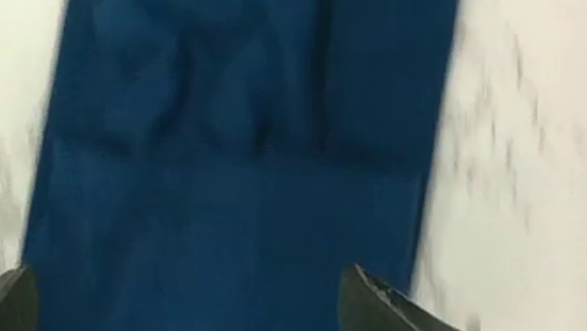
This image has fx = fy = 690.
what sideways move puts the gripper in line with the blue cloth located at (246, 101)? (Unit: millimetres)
It's 32 millimetres right.
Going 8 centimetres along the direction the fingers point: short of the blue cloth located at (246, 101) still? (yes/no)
Yes.
